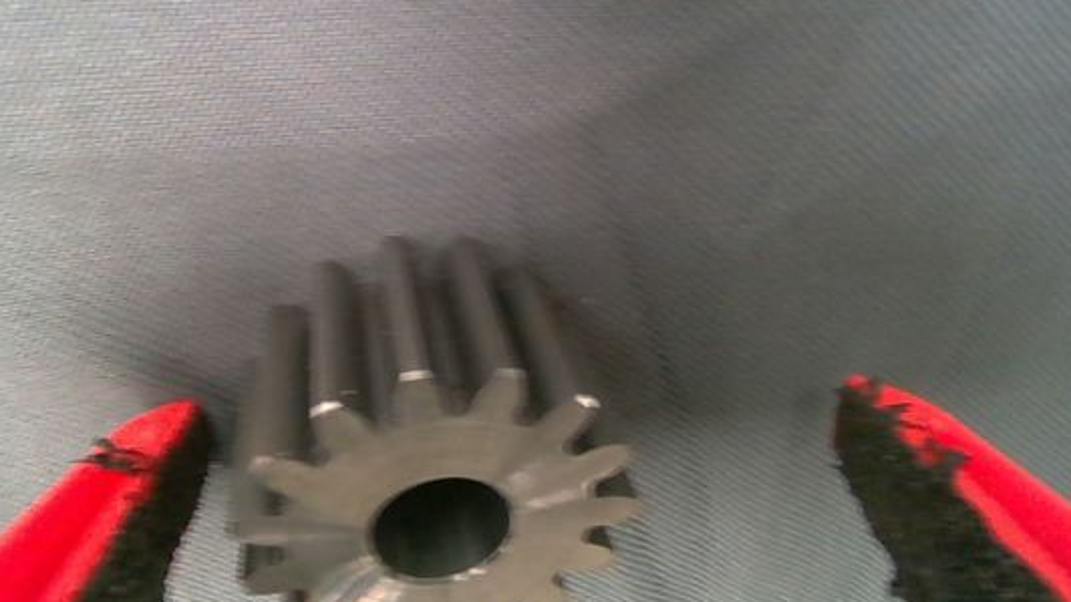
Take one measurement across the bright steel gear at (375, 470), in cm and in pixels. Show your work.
True size ≈ 3.8 cm
Edges: (242, 540), (573, 368)
Size in pixels = √((573 - 242)² + (540 - 368)²) = 373 px
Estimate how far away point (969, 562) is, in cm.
7.1
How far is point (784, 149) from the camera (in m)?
0.096
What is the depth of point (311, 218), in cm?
9.0
